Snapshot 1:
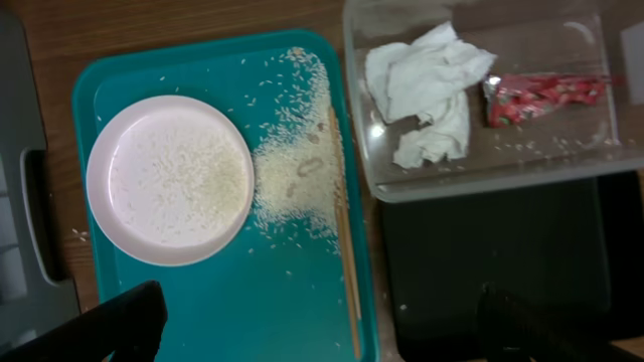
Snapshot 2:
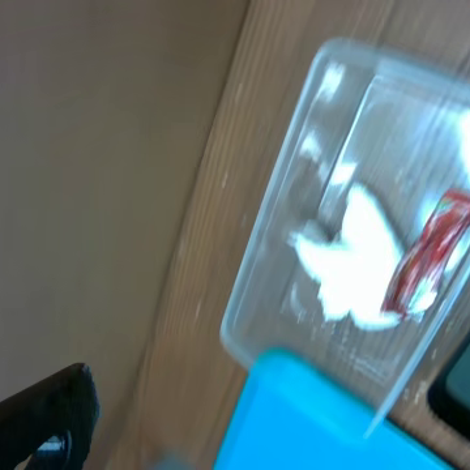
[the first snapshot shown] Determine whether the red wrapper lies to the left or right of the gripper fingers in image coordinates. Right.
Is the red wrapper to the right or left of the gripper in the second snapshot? Right.
